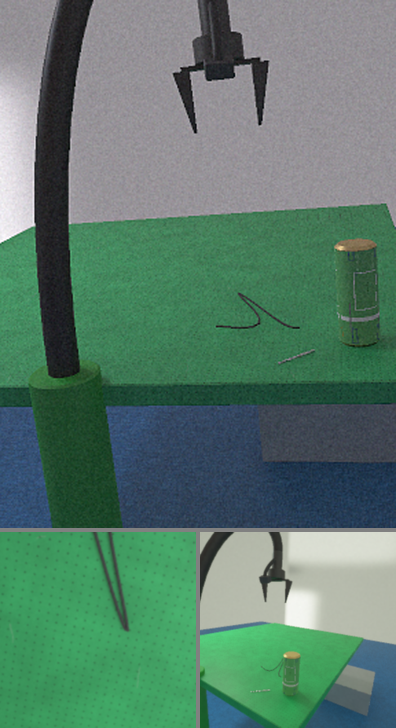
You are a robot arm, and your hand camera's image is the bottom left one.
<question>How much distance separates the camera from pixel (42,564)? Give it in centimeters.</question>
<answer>About 37.5 centimeters from the camera.</answer>
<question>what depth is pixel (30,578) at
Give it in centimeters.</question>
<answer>I'd estimate 38.3 centimeters.</answer>
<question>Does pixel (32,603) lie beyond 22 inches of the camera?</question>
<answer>No</answer>
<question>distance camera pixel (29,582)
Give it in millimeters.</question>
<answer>385 millimeters from the camera.</answer>
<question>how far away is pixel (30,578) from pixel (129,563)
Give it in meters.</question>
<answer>Somewhere around 0.095 meters.</answer>
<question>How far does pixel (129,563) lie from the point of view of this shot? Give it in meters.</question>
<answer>Depth: 0.366 meters.</answer>
